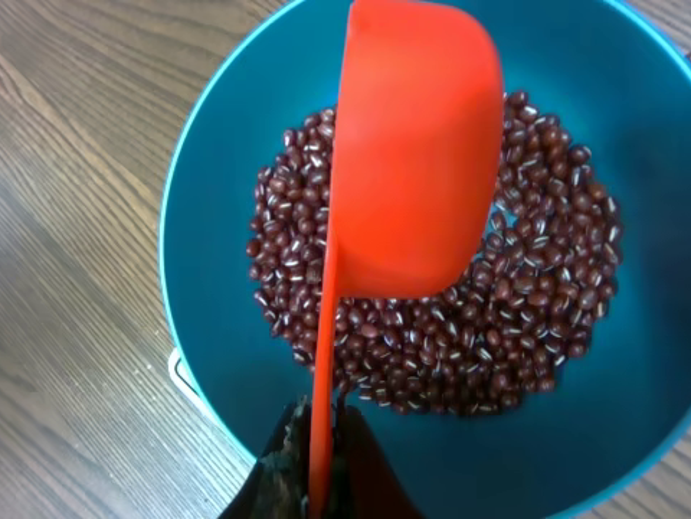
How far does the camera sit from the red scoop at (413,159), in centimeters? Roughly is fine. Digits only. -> 7
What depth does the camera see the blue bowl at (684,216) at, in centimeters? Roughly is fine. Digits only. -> 13
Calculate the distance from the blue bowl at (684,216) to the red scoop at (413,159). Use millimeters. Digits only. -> 96
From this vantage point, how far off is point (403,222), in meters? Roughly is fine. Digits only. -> 0.08
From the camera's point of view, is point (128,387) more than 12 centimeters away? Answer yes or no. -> yes
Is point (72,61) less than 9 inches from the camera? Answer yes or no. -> no
